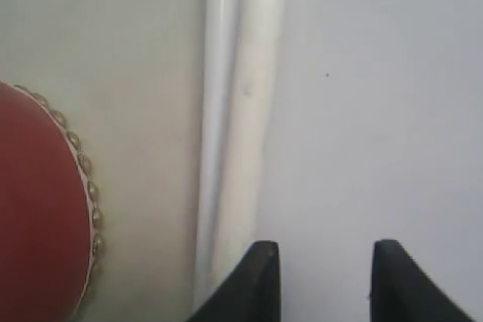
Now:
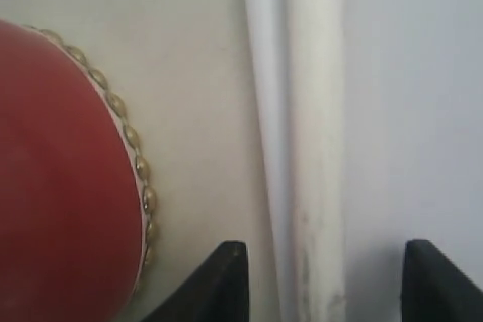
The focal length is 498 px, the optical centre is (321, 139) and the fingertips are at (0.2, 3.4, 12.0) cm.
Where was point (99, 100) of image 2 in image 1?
[72, 159]
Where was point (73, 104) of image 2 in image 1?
[52, 163]
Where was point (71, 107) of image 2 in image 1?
[50, 165]
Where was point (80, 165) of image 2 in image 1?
[50, 213]
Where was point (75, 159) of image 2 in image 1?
[47, 208]
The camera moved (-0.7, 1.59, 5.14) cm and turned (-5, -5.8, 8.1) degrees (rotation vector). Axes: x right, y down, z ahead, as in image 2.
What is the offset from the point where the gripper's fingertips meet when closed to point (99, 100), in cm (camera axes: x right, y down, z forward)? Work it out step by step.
In image 1: (72, 159)
Lens distortion: small
With the camera's turn undone = (72, 159) rotated by (5, 5.8, -8.1) degrees = (135, 146)
Parallax in y = 146 − 100 = 46 px
Pixels from centre = 146 − 139 = 7 px
Depth = (focal length × move down − pixels from centre × move ahead) ÷ parallax = (498 × 1.59 − 7 × 5.14) ÷ 46 = (791.82 − 35.98) ÷ 46 = 755.84 ÷ 46 = 16.4 cm
Right of the camera = (x − centre x) × depth ÷ focal length = (99 − 321) × 16.4 ÷ 498 = -7.3 cm
Down from the camera = (y − centre y) × depth ÷ focal length = (100 − 139) × 16.4 ÷ 498 = -1.3 cm
Offset = (right, down, depth) − fingertips = (-7.3, -1.3, 16.4) − (0.2, 3.4, 12.0) = (-7.5, -4.7, 4.4) cm
Between the fingers? no
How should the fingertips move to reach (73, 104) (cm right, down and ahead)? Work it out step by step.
In image 1: (52, 163)
Lens distortion: small
With the camera's turn undone = (52, 163) rotated by (5, 5.8, -8.1) degrees = (117, 152)
Parallax in y = 152 − 104 = 48 px
Pixels from centre = 152 − 139 = 13 px
Depth = (focal length × move down − pixels from centre × move ahead) ÷ parallax = (498 × 1.59 − 13 × 5.14) ÷ 48 = (791.82 − 66.82) ÷ 48 = 725 ÷ 48 = 15.1 cm
Right of the camera = (x − centre x) × depth ÷ focal length = (73 − 321) × 15.1 ÷ 498 = -7.5 cm
Down from the camera = (y − centre y) × depth ÷ focal length = (104 − 139) × 15.1 ÷ 498 = -1.1 cm
Offset = (right, down, depth) − fingertips = (-7.5, -1.1, 15.1) − (0.2, 3.4, 12.0) = (-7.7, -4.5, 3.1) cm
Between the fingers? no
